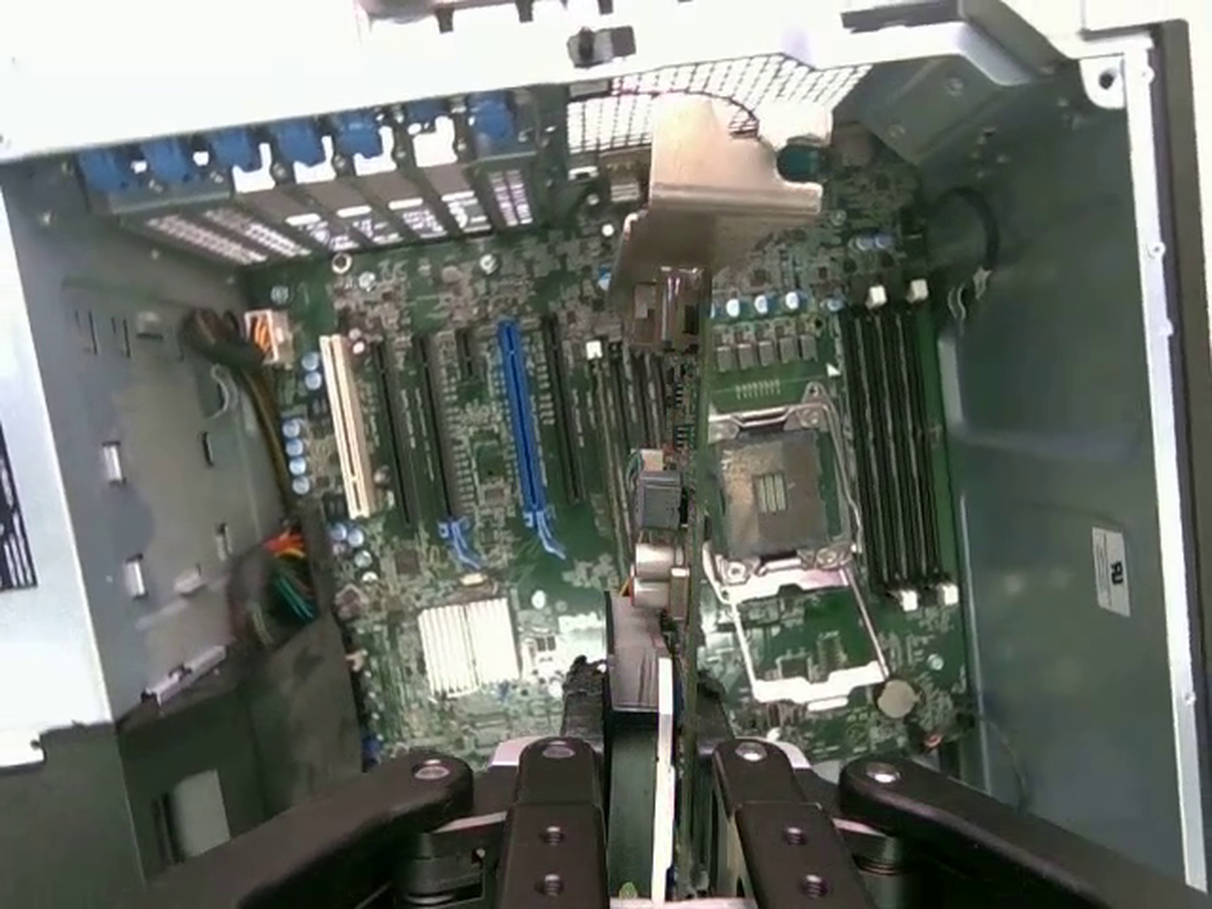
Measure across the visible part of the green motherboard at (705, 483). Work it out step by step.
Physical size ≈ 30.2 cm
Edge pixels: (332, 542), (942, 446)
Size in the image = √((942 - 332)² + (542 - 446)²) = 618 px
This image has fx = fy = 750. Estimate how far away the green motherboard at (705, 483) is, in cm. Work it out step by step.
Distance from the camera = focal length × physical size / size in the image = 750 × 30.2 / 618 = 36.7 cm
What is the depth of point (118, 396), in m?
0.247
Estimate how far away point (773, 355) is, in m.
0.362
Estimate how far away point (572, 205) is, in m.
0.351
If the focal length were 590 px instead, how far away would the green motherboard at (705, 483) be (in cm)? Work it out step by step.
Distance from the camera = focal length × physical size / size in the image = 590 × 30.2 / 618 = 28.8 cm
